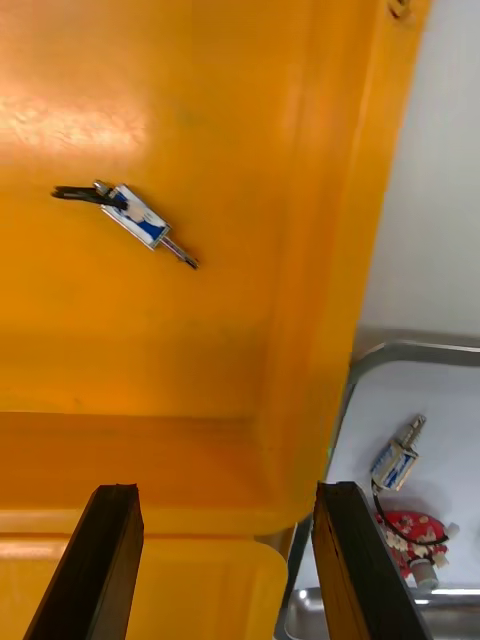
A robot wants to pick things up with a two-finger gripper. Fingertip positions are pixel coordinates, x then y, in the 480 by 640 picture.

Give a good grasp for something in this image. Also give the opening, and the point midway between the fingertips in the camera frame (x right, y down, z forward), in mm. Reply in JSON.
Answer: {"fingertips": [[373, 450], [414, 469]], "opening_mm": 38, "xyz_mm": [111, 101, 264]}

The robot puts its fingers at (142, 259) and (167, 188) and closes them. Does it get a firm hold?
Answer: Yes

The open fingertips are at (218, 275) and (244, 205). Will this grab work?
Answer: No

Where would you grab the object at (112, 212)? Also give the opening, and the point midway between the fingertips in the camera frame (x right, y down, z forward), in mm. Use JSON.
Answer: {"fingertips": [[102, 236], [131, 162]], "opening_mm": 38, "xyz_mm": [-55, -53, 189]}

